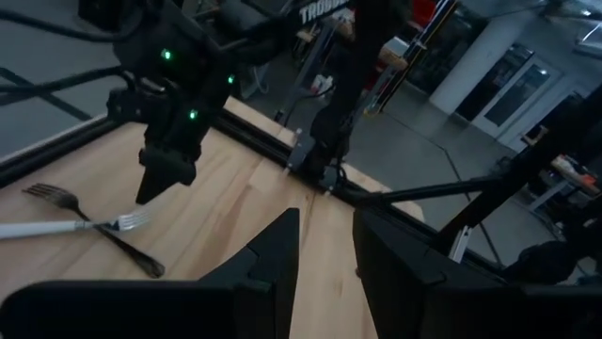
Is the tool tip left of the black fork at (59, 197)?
no
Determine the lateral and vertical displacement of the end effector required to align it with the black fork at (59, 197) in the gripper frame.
left by 32.2 centimeters and down by 10.6 centimeters
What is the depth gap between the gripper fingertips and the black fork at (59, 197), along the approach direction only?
25.3 centimeters
